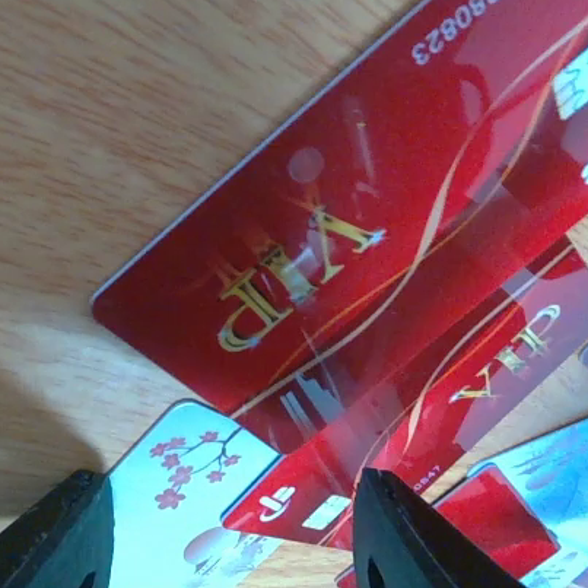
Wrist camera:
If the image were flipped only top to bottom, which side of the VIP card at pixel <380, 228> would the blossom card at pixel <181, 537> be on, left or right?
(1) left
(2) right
1
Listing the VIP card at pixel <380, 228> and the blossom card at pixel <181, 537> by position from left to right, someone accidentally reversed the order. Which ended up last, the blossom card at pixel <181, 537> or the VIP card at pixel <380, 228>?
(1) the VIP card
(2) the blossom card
2
